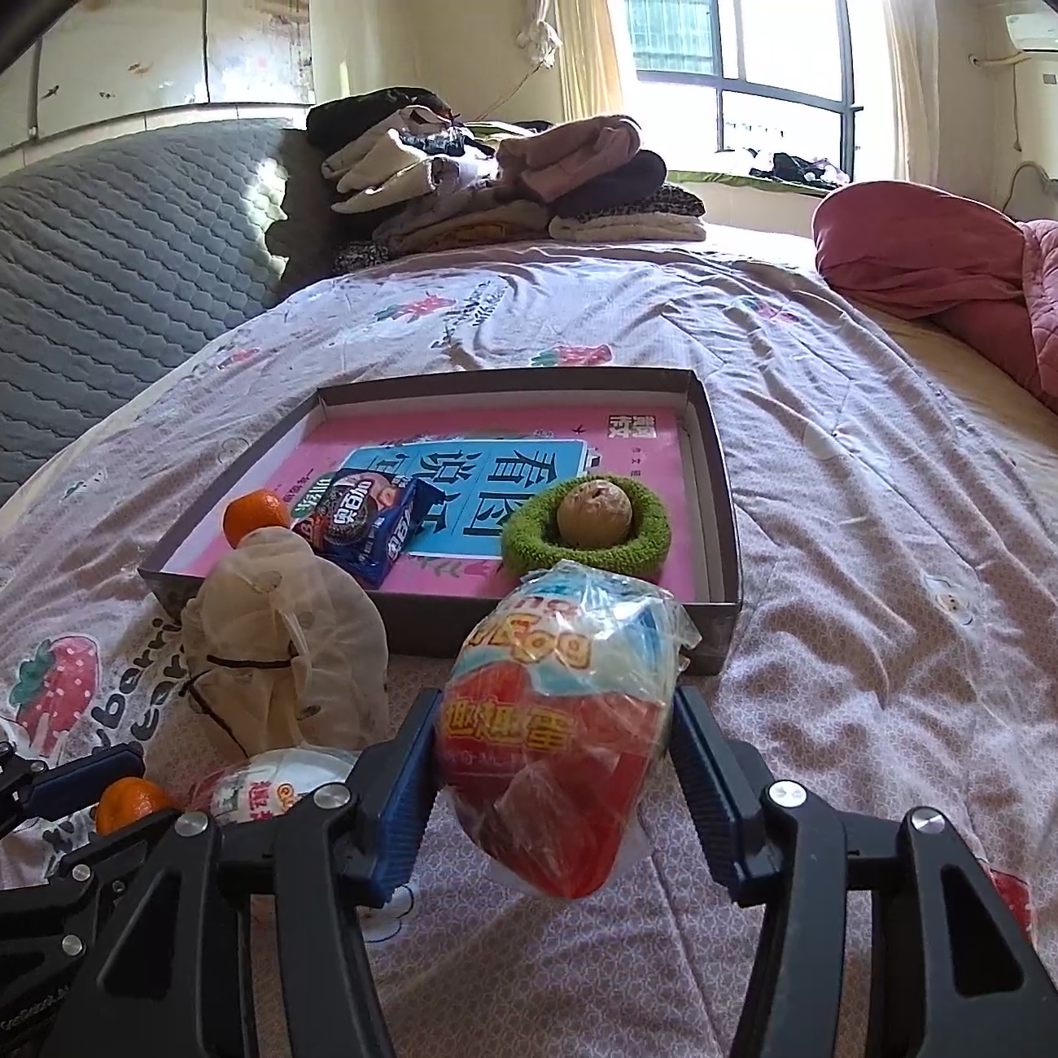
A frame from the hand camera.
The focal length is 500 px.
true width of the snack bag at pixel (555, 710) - 4.3 centimeters
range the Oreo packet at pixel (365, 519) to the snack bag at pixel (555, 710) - 16.8 centimeters
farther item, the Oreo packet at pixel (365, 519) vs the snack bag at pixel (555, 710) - the Oreo packet
